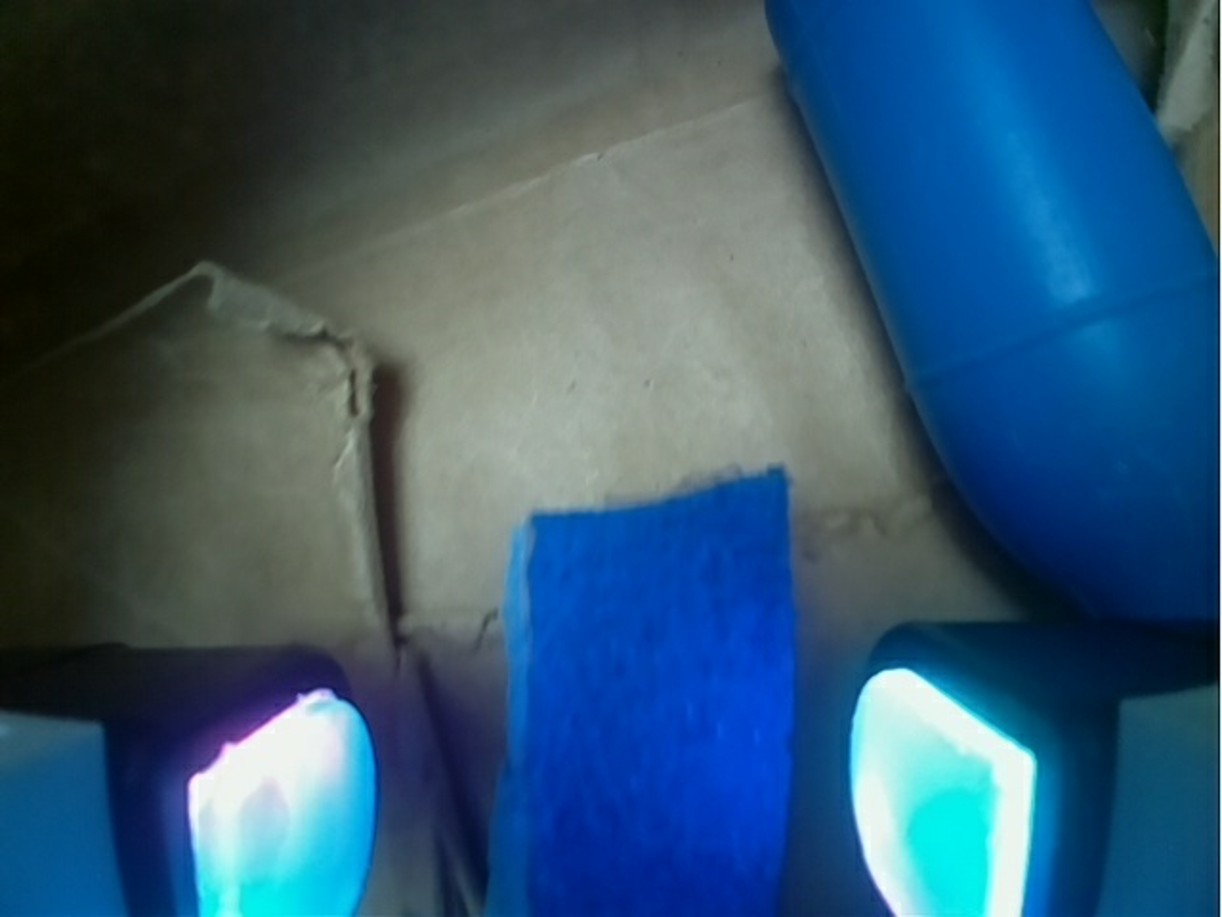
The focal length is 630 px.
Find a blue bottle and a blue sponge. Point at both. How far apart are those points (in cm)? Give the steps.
Blue bottle: at (1041, 285), depth: about 5.6 cm
Blue sponge: at (646, 698), depth: about 6.1 cm
Offset in the image plane: about 5.4 cm
Depth offset = 6.1 - 5.6 = 0.5 cm
Total distance = sqrt(offset in the image plane^2 + depth offset^2) = sqrt(5.4^2 + 0.5^2) = 5.4 cm
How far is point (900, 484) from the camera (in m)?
0.082
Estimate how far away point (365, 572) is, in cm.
8.8
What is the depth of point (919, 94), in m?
0.061
